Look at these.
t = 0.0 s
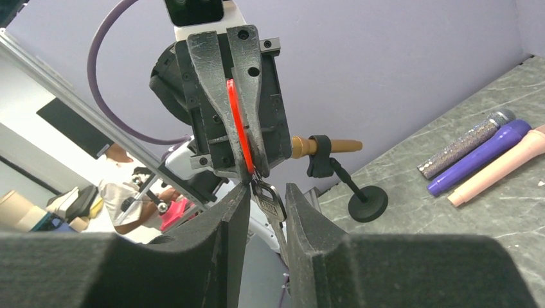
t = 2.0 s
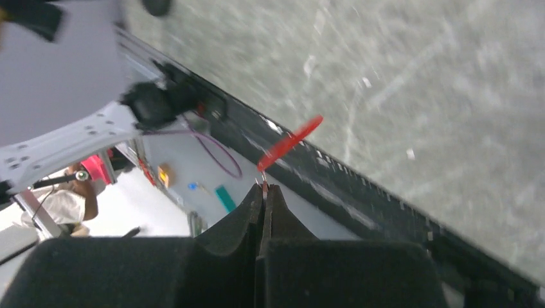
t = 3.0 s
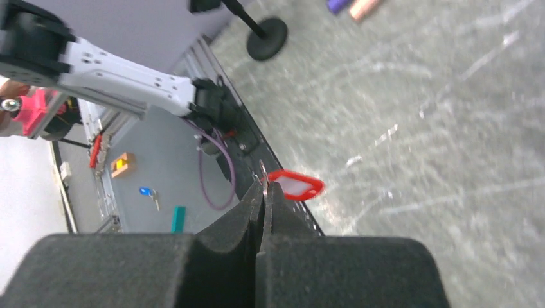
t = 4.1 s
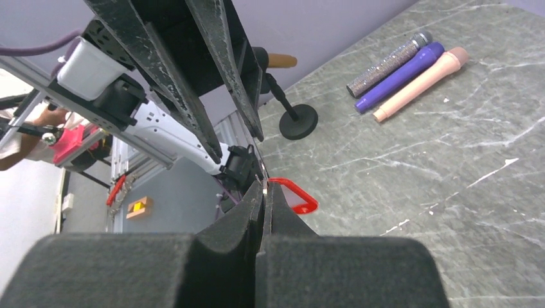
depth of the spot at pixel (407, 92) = 0.62 m.
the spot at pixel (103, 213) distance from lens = 2.23 m.
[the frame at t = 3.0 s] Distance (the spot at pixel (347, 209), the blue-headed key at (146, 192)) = 0.54 m.
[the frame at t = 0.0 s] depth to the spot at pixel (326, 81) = 0.76 m.
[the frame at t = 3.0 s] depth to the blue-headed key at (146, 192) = 0.75 m.
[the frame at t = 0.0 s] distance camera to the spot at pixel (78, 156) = 2.97 m.
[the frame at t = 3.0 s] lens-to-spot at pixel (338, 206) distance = 0.50 m.
